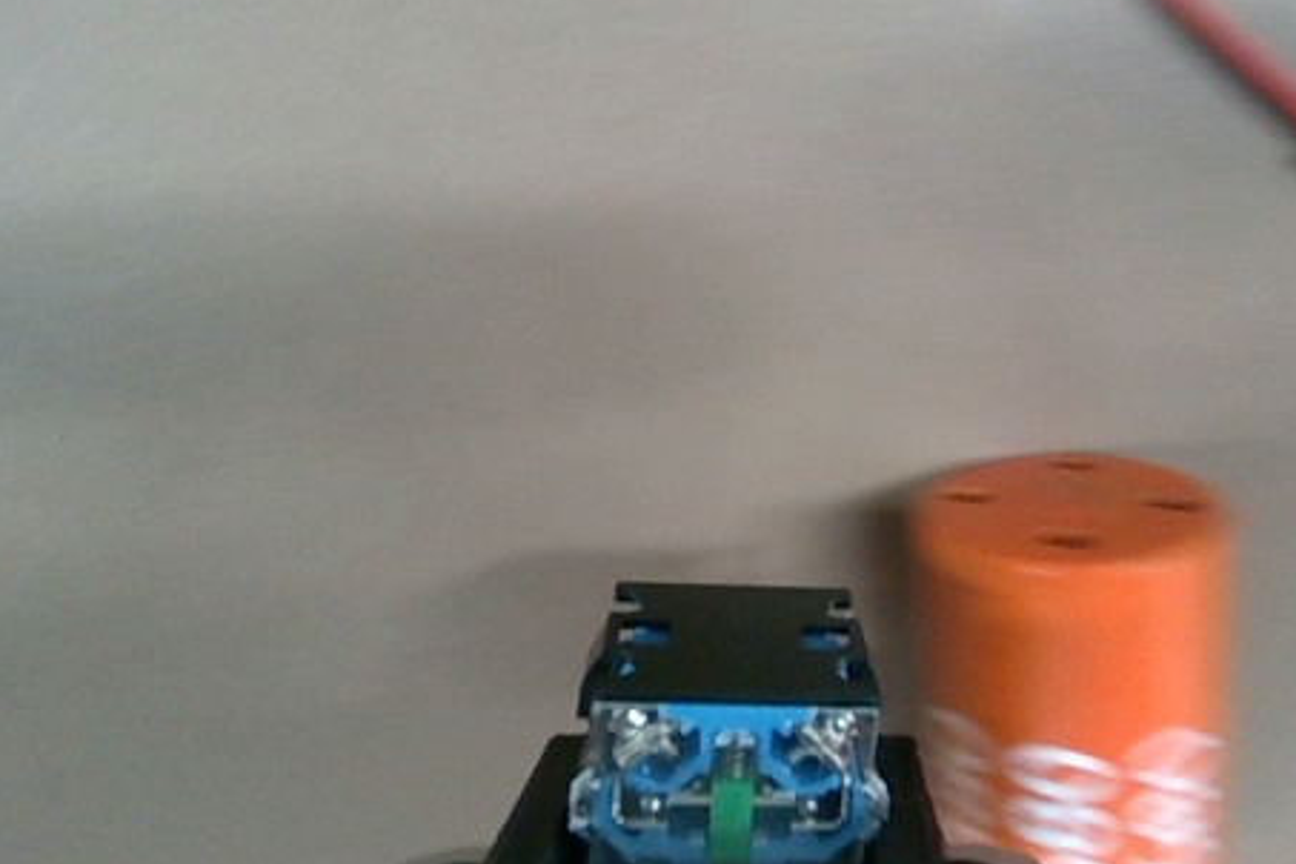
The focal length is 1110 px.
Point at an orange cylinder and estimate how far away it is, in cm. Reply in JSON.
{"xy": [1077, 668], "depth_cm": 15.2}
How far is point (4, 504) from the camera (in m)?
0.169
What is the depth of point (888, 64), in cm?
16.7
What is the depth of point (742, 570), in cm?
18.7
